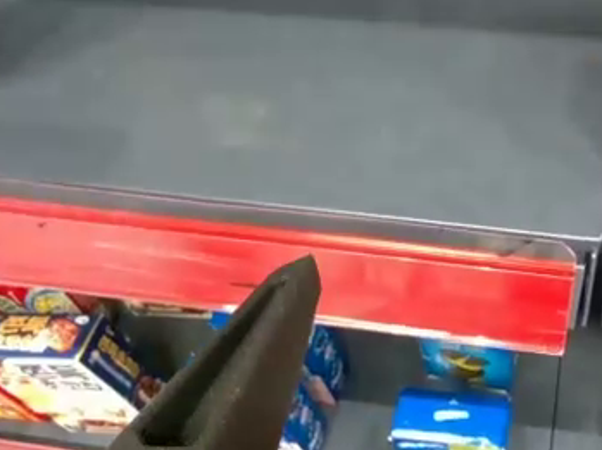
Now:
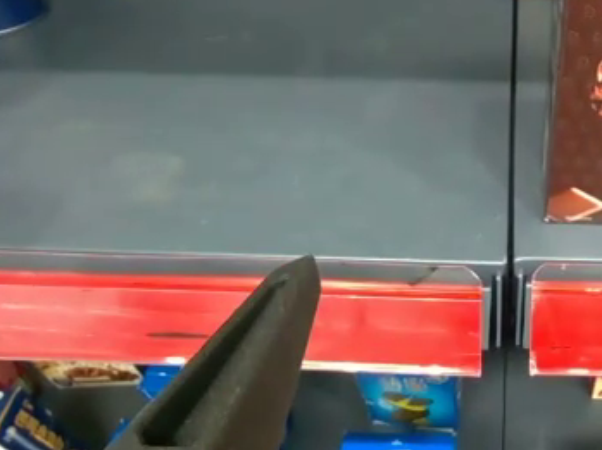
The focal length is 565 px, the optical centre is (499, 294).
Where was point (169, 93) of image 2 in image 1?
[258, 34]
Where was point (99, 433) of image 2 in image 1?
[171, 363]
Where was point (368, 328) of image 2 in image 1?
[451, 296]
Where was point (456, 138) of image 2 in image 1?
[552, 99]
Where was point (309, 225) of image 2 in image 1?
[397, 183]
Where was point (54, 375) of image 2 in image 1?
[131, 302]
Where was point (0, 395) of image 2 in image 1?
[86, 320]
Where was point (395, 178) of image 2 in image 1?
[488, 139]
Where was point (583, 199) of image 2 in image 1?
out of view
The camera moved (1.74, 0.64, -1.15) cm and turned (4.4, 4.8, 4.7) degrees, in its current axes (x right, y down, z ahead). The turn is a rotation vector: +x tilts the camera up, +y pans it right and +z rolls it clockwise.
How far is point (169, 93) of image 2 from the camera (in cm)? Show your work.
In image 1: (258, 34)
Lens distortion: small
Without the rotation = (258, 34) rotated by (-4.4, -4.8, -4.7) degrees = (189, 98)
Shift in x = 189 - 169 = 20 px
Pixels from centre = 189 - 499 = -310 px
Depth = (focal length * move right - pixels from centre * move ahead) / shift = (565 * 1.74 - (-310) * (-1.15)) / 20 = (983.1 - 356.5) / 20 = 626.6 / 20 = 31.3 cm
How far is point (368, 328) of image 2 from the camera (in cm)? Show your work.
In image 1: (451, 296)
Lens distortion: small
Without the rotation = (451, 296) rotated by (-4.4, -4.8, -4.7) degrees = (405, 346)
Shift in x = 405 - 368 = 37 px
Pixels from centre = 405 - 499 = -94 px
Depth = (focal length * move right - pixels from centre * move ahead) / shift = (565 * 1.74 - (-94) * (-1.15)) / 37 = (983.1 - 108.1) / 37 = 875 / 37 = 23.6 cm
